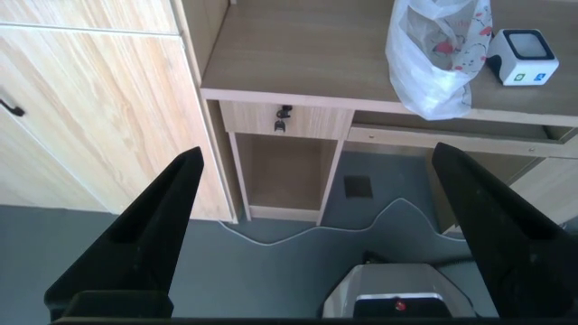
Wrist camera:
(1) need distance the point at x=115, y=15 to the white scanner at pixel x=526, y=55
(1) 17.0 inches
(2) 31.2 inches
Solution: (2)
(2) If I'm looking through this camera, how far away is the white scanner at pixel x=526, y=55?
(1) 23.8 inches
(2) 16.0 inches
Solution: (1)
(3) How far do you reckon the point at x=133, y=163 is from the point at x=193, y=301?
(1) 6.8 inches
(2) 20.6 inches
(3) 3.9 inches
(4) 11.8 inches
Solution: (2)
